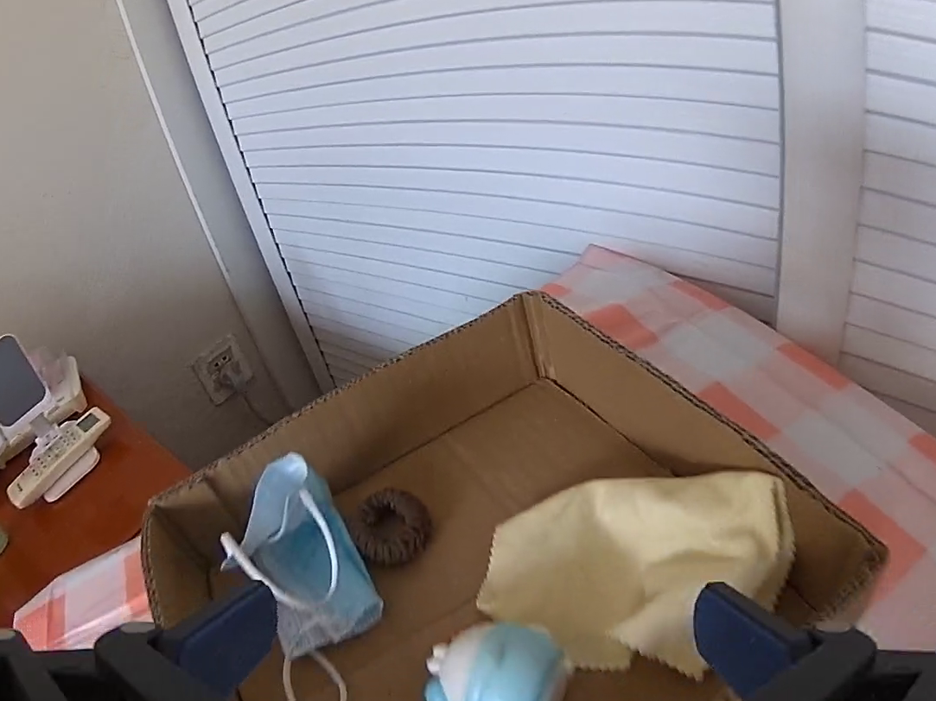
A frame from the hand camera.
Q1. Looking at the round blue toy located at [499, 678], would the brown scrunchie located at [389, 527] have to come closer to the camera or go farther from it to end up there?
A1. Closer

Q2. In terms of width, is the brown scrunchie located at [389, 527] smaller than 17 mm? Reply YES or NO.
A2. NO

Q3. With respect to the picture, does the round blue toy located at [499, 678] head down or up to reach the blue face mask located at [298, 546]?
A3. Up

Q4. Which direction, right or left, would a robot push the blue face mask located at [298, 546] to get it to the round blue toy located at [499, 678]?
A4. Right

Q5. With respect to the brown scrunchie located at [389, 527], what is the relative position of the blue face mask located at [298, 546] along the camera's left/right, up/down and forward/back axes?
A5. Left: 38 mm / down: 5 mm / back: 36 mm

